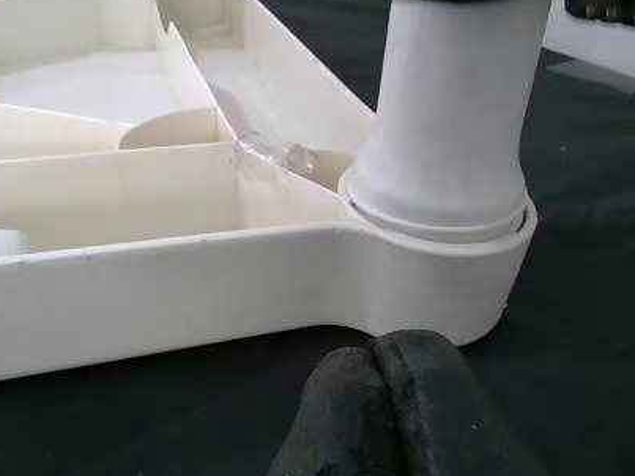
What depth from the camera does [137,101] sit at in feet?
1.079

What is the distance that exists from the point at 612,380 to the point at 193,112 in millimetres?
156

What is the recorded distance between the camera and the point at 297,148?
0.660ft

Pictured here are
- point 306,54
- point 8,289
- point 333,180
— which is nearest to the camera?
point 8,289

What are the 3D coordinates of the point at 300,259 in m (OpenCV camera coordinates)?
(-0.005, 0.006, 0.179)

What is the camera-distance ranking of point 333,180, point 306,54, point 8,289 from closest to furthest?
point 8,289
point 333,180
point 306,54

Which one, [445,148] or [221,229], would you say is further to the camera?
[221,229]

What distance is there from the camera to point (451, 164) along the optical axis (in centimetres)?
16.7

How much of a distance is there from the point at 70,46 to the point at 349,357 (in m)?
0.334

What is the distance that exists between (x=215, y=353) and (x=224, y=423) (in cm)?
2.7

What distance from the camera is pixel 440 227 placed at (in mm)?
173

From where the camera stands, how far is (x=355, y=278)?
18.7 cm

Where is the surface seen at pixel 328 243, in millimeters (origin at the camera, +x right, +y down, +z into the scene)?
(3, 2, 178)

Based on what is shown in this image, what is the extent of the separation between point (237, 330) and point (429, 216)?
0.065 m

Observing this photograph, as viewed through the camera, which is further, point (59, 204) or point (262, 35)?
point (262, 35)

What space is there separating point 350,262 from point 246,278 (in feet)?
0.097

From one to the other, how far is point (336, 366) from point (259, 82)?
0.292 metres

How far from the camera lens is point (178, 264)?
0.168 metres

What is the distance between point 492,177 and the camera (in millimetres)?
171

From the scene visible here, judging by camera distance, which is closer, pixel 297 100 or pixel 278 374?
pixel 278 374

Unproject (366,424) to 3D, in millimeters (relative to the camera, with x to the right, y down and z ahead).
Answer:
(5, 20, 69)

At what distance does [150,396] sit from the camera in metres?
0.179

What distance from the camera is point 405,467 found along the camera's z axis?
0.065 meters
